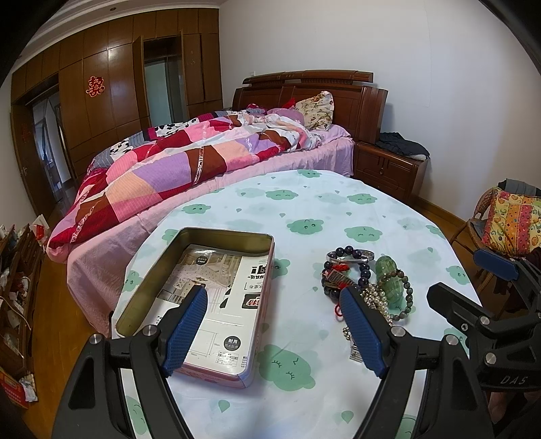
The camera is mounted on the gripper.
Q1. I need to know which is nearer the camera, the point at (290, 211) or the point at (371, 173).
[a] the point at (290, 211) [b] the point at (371, 173)
A1. [a]

Q2. Which lies at the greater depth: the point at (197, 122) or the point at (107, 189)?
[a] the point at (197, 122) [b] the point at (107, 189)
A2. [a]

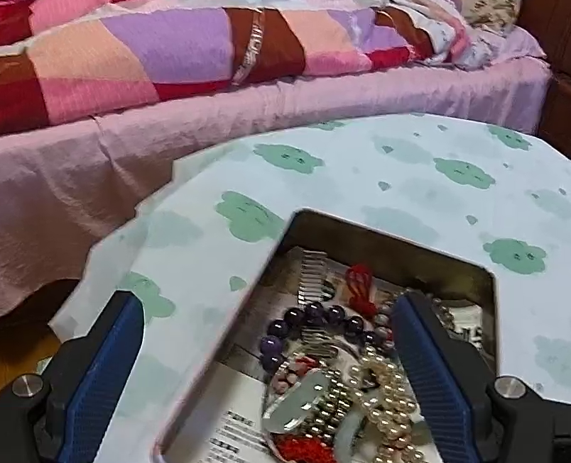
Q3. I need to know which is nearer the camera, the point at (493, 441) or the point at (107, 455).
[a] the point at (493, 441) [b] the point at (107, 455)
A3. [a]

Q4. Which lies at the greater depth: the point at (505, 63) or the point at (431, 327)?
[a] the point at (431, 327) [b] the point at (505, 63)
A4. [b]

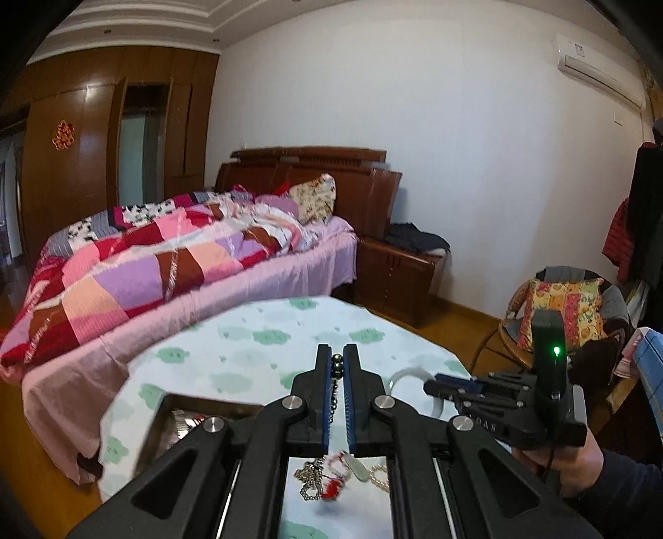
Q5. I need to know which is nearer the camera, the point at (455, 215) or the point at (128, 332).
[a] the point at (455, 215) [b] the point at (128, 332)
A5. [b]

Q6. Which lies at the greater depth: the point at (181, 197) or the point at (269, 336)?
[a] the point at (181, 197) [b] the point at (269, 336)
A6. [a]

